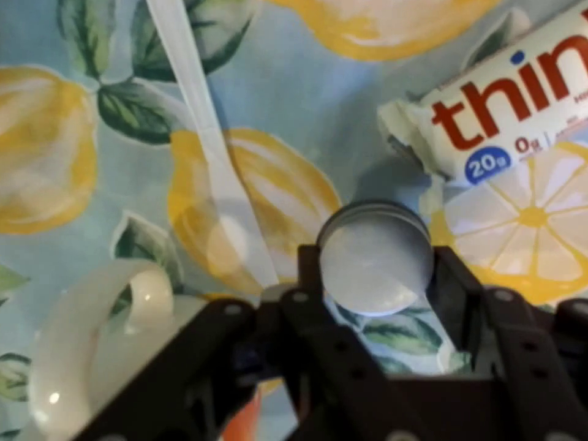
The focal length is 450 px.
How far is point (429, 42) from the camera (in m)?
0.16
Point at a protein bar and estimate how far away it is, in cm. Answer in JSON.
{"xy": [551, 92], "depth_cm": 14.1}
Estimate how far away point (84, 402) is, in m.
0.12
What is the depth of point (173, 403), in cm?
8.6
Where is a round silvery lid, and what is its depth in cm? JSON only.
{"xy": [376, 264], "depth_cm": 16.4}
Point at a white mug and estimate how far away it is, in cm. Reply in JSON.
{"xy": [68, 367], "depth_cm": 12.5}
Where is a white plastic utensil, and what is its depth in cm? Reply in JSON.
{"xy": [214, 147], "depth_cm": 17.9}
